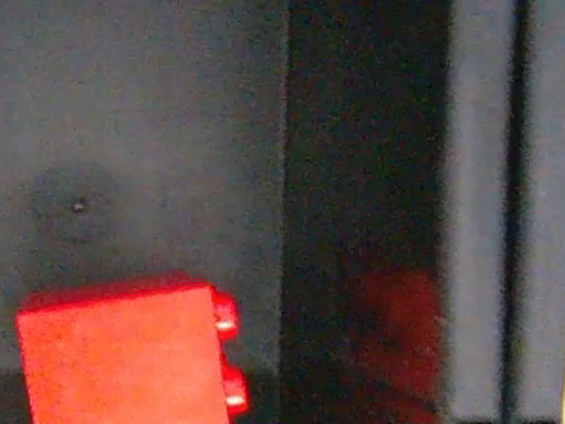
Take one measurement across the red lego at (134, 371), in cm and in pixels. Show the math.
Actual span ≈ 4.0 cm
Opposite edges: (26, 388), (226, 358)
Apparent span = √((226 − 26)² + (388 − 358)²) = 202 px
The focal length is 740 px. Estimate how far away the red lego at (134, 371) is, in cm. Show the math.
Distance = focal length × actual span ÷ apparent span = 740 × 4.0 ÷ 202 = 14.7 cm
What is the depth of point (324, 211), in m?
0.154
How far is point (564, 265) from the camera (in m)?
0.107
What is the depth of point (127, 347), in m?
0.144
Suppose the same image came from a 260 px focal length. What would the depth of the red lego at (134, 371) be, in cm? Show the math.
Distance = focal length × actual span ÷ apparent span = 260 × 4.0 ÷ 202 = 5.1 cm
